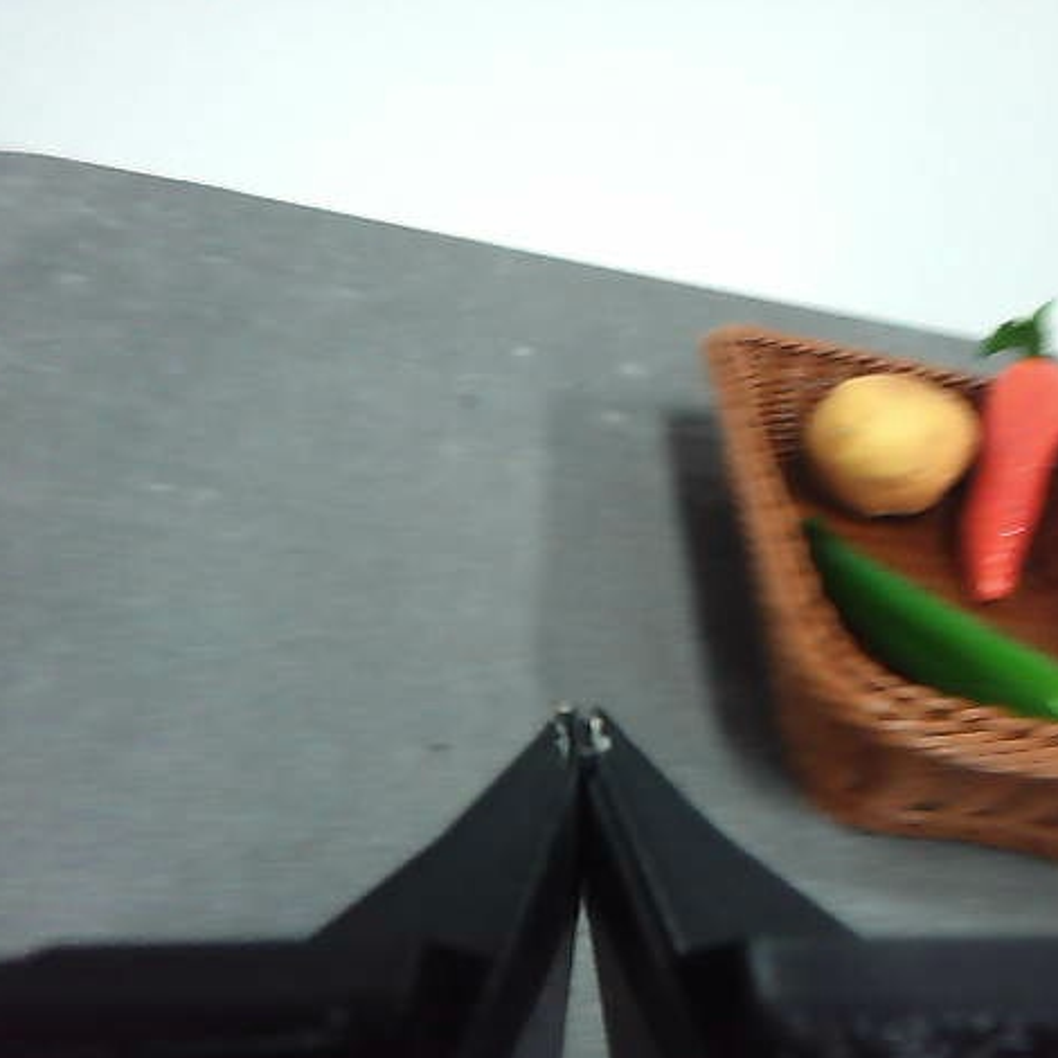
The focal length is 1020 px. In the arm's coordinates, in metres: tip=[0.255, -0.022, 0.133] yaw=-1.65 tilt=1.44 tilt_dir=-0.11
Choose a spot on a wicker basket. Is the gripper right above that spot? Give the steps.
Wicker basket: pixel (973, 773)
Going straight down, the gripper lands: below the picture
Offset right in the picture ≈ 0.125 m
Offset up in the picture ≈ 0.108 m
Picture right, in the arm's axes = (cos(yaw), sin(yaw)) = (cos(-1.65), sin(-1.65)) = (-0.079, -0.997)
Picture up, in the arm's axes = (-sin(yaw), cos(yaw)) = (0.997, -0.079)
Move = offset right × picture right + offset up × picture up = 0.125 × (-0.079, -0.997) + 0.108 × (0.997, -0.079) = (0.098, -0.133) m
New position = tip + move = (0.255, -0.022) + (0.098, -0.133) = (0.353, -0.155) m
Length of the move = √(0.098² + (-0.133)²) = 0.165 m
Lined up (within 0.02 m)? 0.165 ≥ 0.02, so no
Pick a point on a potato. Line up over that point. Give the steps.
Potato: pixel (894, 442)
Going straight down, the gripper lands: below the picture
Offset right in the picture ≈ 0.148 m
Offset up in the picture ≈ 0.300 m
Picture right, in the arm's axes = (cos(yaw), sin(yaw)) = (cos(-1.65), sin(-1.65)) = (-0.079, -0.997)
Picture up, in the arm's axes = (-sin(yaw), cos(yaw)) = (0.997, -0.079)
Move = offset right × picture right + offset up × picture up = 0.148 × (-0.079, -0.997) + 0.300 × (0.997, -0.079) = (0.287, -0.171) m
New position = tip + move = (0.255, -0.022) + (0.287, -0.171) = (0.542, -0.193) m
Length of the move = √(0.287² + (-0.171)²) = 0.334 m
Lined up to begin with (within 0.02 m)? 0.334 ≥ 0.02, so no
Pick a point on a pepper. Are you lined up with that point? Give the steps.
Pepper: pixel (962, 647)
Going straight down, the gripper lands: below the picture
Offset right in the picture ≈ 0.151 m
Offset up in the picture ≈ 0.186 m
Picture right, in the arm's axes = (cos(yaw), sin(yaw)) = (cos(-1.65), sin(-1.65)) = (-0.079, -0.997)
Picture up, in the arm's axes = (-sin(yaw), cos(yaw)) = (0.997, -0.079)
Move = offset right × picture right + offset up × picture up = 0.151 × (-0.079, -0.997) + 0.186 × (0.997, -0.079) = (0.174, -0.165) m
New position = tip + move = (0.255, -0.022) + (0.174, -0.165) = (0.429, -0.187) m
Length of the move = √(0.174² + (-0.165)²) = 0.240 m
Lined up (within 0.02 m)? 0.240 ≥ 0.02, so no
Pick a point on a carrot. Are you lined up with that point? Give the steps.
Carrot: pixel (1014, 471)
Going straight down, the gripper lands: below the picture
Offset right in the picture ≈ 0.208 m
Offset up in the picture ≈ 0.309 m
Picture right, in the arm's axes = (cos(yaw), sin(yaw)) = (cos(-1.65), sin(-1.65)) = (-0.079, -0.997)
Picture up, in the arm's axes = (-sin(yaw), cos(yaw)) = (0.997, -0.079)
Move = offset right × picture right + offset up × picture up = 0.208 × (-0.079, -0.997) + 0.309 × (0.997, -0.079) = (0.292, -0.232) m
New position = tip + move = (0.255, -0.022) + (0.292, -0.232) = (0.547, -0.254) m
Length of the move = √(0.292² + (-0.232)²) = 0.373 m
Lined up (within 0.02 m)? 0.373 ≥ 0.02, so no
